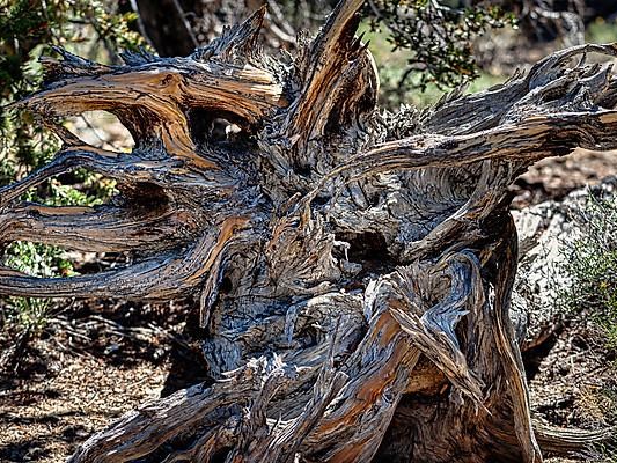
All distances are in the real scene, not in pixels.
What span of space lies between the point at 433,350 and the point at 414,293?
1.18 feet

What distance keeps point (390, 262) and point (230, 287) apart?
69 cm

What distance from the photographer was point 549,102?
3938 mm

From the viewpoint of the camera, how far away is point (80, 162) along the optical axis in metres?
4.06

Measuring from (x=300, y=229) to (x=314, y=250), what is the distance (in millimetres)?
112

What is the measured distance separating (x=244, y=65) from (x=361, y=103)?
0.55 meters

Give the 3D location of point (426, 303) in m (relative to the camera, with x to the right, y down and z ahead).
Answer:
(0.47, 0.29, 3.94)

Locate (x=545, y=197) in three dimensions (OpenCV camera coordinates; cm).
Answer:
(166, -24, 694)

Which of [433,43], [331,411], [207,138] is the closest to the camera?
[331,411]

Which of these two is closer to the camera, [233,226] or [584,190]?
[233,226]

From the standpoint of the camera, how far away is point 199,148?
4.16m

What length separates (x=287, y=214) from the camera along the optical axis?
3.94 m

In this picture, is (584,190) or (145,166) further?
(584,190)

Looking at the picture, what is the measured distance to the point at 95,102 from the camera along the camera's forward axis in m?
4.01

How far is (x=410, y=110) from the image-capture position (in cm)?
444

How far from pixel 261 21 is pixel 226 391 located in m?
1.52

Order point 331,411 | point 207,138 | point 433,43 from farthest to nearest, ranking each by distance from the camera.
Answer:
point 433,43 > point 207,138 > point 331,411

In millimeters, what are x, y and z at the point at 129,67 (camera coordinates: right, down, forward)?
(-727, -664, 4011)

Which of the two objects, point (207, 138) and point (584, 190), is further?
point (584, 190)

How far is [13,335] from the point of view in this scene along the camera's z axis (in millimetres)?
5143

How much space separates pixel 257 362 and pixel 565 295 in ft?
5.89

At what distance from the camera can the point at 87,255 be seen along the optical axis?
602cm

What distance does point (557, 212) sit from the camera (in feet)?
19.0
